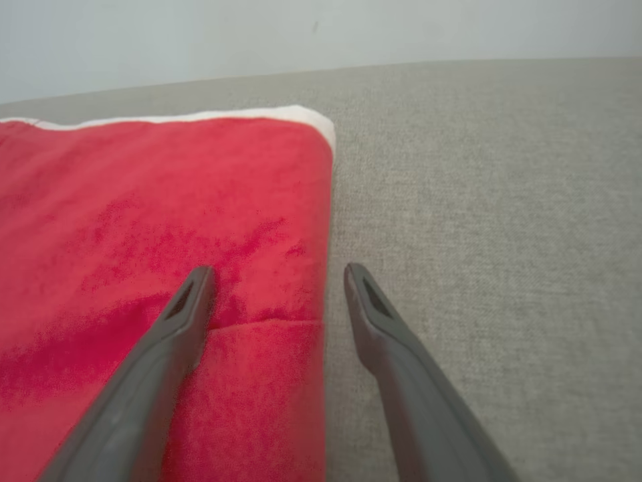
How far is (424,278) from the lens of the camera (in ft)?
0.412

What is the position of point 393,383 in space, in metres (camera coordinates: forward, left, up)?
(0.072, -0.016, -0.032)

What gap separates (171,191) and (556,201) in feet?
0.521

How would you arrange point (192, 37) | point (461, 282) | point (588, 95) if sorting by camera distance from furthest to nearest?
point (192, 37)
point (588, 95)
point (461, 282)

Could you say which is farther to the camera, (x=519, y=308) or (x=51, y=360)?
(x=519, y=308)

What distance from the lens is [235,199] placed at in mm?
116

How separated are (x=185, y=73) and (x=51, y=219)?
43.9 cm

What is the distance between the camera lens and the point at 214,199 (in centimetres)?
11.6

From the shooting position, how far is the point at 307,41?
428 millimetres

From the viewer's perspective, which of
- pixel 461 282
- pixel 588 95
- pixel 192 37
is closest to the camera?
pixel 461 282

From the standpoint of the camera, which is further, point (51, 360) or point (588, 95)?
point (588, 95)

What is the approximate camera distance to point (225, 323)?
9.2cm

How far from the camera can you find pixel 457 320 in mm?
113

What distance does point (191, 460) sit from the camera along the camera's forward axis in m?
0.069

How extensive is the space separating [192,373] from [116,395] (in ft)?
0.080

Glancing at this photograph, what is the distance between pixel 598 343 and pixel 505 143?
0.112 m

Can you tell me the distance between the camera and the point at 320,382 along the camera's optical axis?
9.0cm

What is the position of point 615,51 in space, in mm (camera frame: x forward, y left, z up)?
(399, -337, 217)

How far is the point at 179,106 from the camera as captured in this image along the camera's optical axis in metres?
0.257

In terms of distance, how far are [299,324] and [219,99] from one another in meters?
0.232

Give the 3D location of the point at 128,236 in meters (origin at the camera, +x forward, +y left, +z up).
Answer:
(0.107, 0.066, 0.002)

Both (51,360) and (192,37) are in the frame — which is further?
(192,37)

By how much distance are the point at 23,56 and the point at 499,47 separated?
67.5 centimetres
